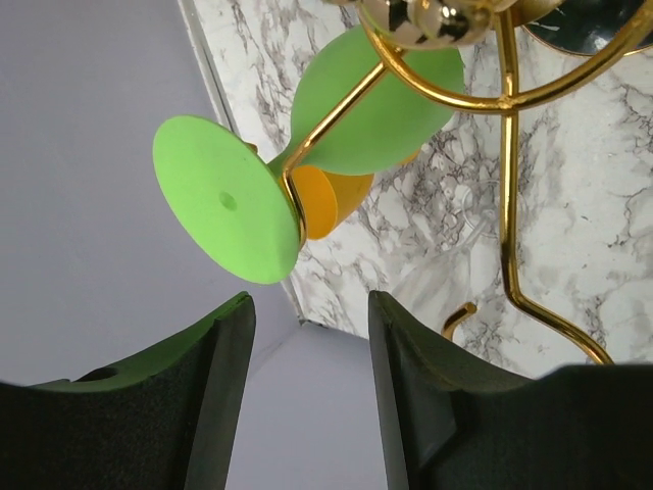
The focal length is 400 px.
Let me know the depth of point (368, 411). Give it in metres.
Approximately 0.629 m
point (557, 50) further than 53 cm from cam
Nope
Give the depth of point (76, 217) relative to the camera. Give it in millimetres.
Approximately 496 mm
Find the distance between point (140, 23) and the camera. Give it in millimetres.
Approximately 520 mm
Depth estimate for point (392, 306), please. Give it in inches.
Approximately 4.8 in
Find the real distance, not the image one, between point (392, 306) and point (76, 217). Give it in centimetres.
Approximately 50.6 cm
